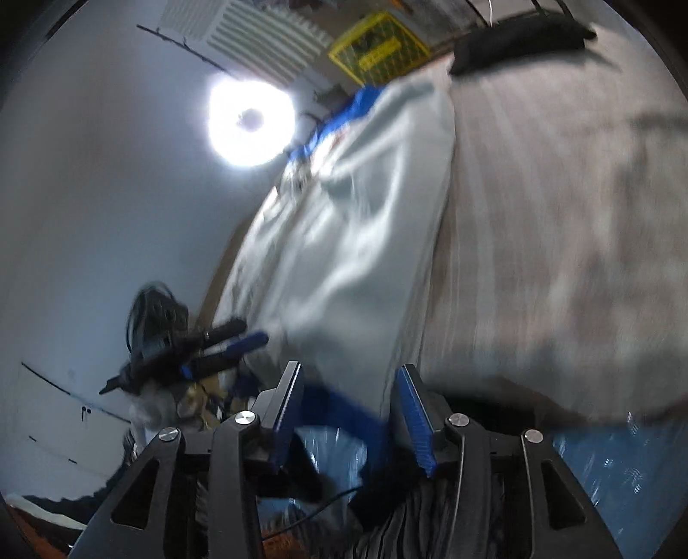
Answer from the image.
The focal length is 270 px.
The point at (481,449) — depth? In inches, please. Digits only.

2.4

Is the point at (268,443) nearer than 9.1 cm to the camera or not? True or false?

true

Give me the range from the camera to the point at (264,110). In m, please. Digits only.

0.759

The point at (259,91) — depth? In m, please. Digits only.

0.706

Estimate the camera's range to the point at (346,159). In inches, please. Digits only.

13.3

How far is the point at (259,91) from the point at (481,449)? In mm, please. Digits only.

1085

